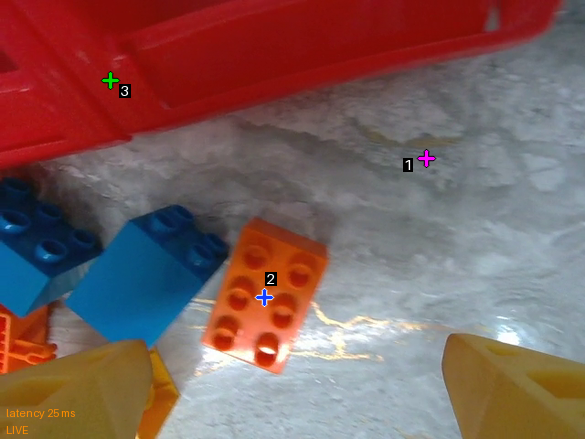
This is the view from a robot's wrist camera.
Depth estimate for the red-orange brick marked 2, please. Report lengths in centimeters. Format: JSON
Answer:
{"estimate_cm": 12.4}
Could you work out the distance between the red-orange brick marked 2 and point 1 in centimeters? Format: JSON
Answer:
{"estimate_cm": 7.7}
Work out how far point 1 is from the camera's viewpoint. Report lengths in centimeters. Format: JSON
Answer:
{"estimate_cm": 13.1}
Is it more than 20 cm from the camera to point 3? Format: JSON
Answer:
{"estimate": false}
